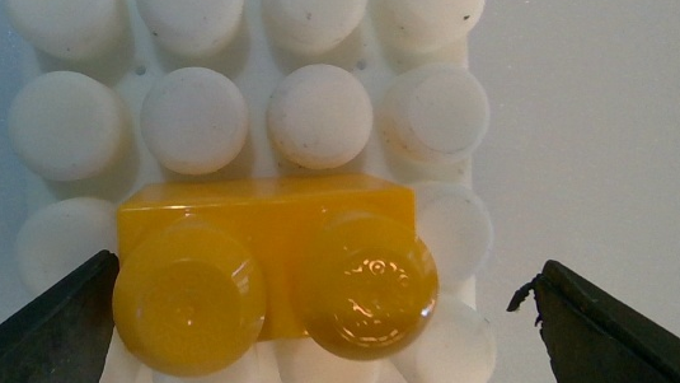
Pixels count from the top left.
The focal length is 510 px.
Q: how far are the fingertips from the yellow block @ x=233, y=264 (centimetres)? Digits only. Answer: 2.4
